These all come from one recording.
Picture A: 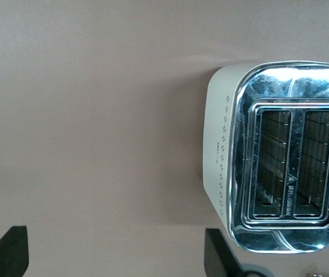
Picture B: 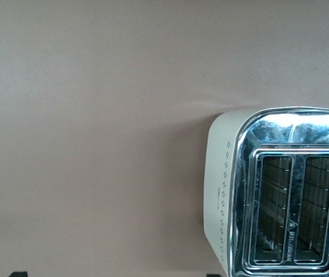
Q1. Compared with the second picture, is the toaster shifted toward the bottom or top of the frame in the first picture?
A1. top

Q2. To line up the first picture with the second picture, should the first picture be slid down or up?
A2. down

